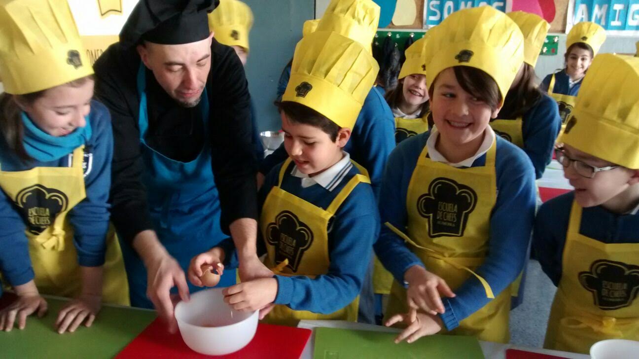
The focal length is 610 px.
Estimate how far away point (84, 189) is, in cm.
142.7
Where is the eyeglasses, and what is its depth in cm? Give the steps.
Position in the image: (580, 164)
Endpoints: (554, 155), (619, 166)
Apparent size = √((619 - 554)² + (166 - 155)²) = 66 px
True size ≈ 14.1 cm
Depth = focal length · true size / apparent size = 610 · 14.1 / 66 = 130.3 cm
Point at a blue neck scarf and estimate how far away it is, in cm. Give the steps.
Position in the image: (51, 142)
Endpoints: (22, 141), (88, 140)
Apparent size = √((88 - 22)² + (141 - 140)²) = 66 px
True size ≈ 14.5 cm
Depth = focal length · true size / apparent size = 610 · 14.5 / 66 = 134.0 cm
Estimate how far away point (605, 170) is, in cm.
128.6
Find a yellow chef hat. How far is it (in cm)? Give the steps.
Position in the image: (477, 45)
Endpoints: (428, 42), (522, 49)
Apparent size = √((522 - 428)² + (49 - 42)²) = 94 px
True size ≈ 22.9 cm
Depth = focal length · true size / apparent size = 610 · 22.9 / 94 = 148.6 cm
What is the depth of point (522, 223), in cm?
143.1
